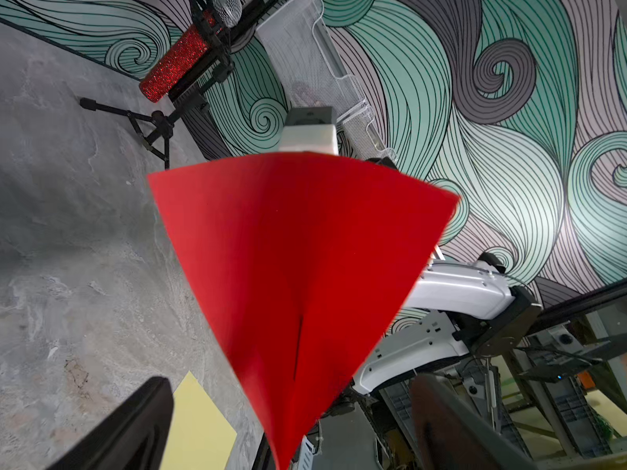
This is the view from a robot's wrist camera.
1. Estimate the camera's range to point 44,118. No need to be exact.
The depth is 13in.
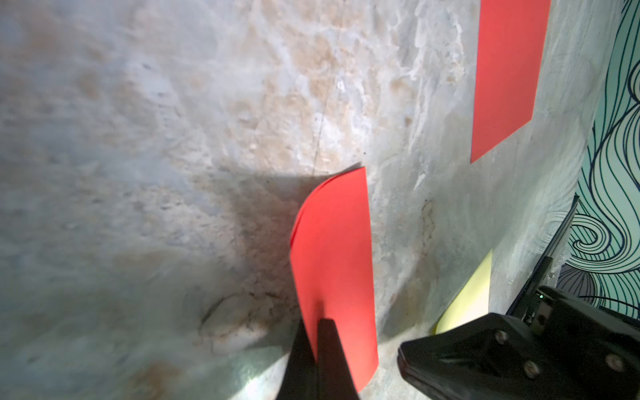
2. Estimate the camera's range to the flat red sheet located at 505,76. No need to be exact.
The depth is 6in.
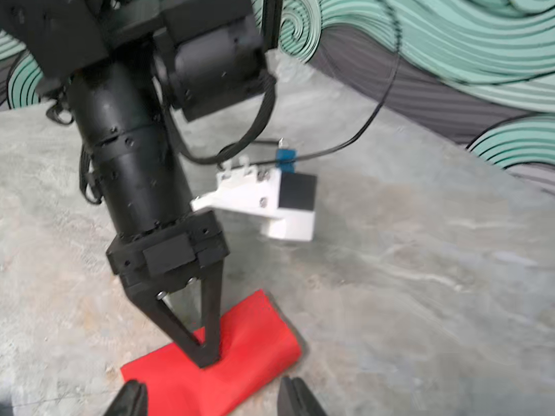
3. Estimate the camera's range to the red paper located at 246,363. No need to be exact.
The depth is 10in.
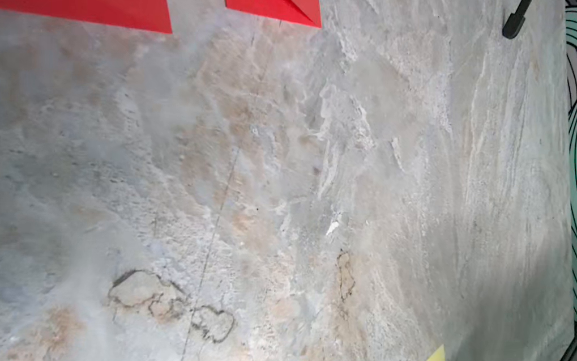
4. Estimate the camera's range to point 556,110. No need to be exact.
The depth is 20in.
